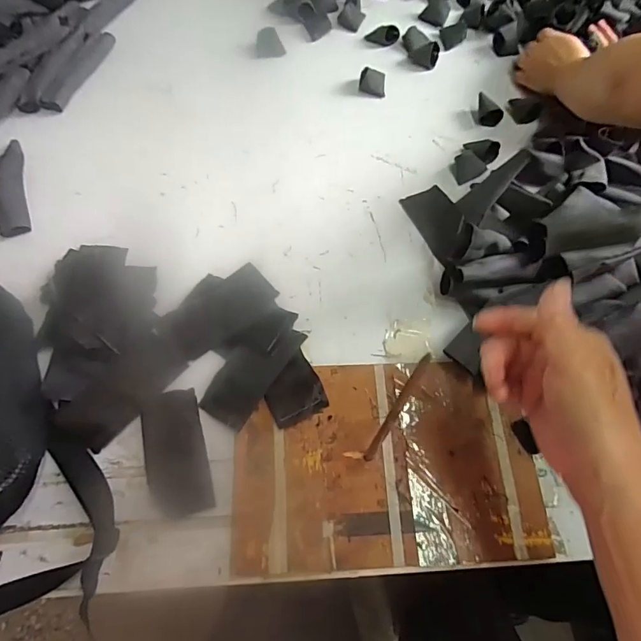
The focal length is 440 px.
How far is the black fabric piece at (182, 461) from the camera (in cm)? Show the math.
Endpoints: (164, 392), (186, 517)
True size ≈ 11.6 cm
Apparent size = sqrt((186 - 164)^2 + (517 - 392)^2) = 127 px
Distance = focal length * true size / apparent size = 440 * 11.6 / 127 = 40.2 cm
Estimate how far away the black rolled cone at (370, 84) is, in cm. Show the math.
Endpoints: (371, 68), (371, 96)
True size ≈ 4.0 cm
Apparent size = 96 - 68 = 28 px
Distance = focal length * true size / apparent size = 440 * 4.0 / 28 = 62.9 cm
